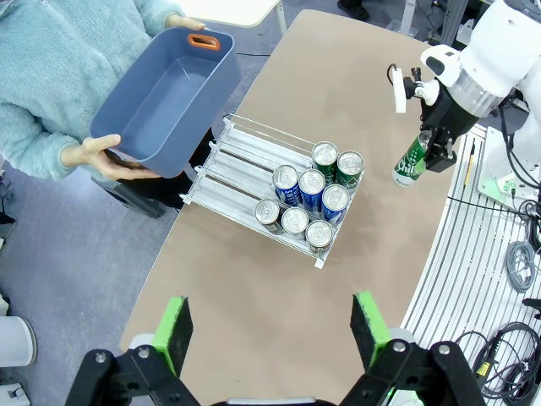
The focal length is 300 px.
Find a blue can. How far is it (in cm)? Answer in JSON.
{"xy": [310, 179], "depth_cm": 57.4}
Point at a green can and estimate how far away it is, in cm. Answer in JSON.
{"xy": [350, 165], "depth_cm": 57.1}
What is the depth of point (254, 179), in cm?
73.9
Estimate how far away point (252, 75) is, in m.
1.939
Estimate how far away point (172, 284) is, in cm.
70.7
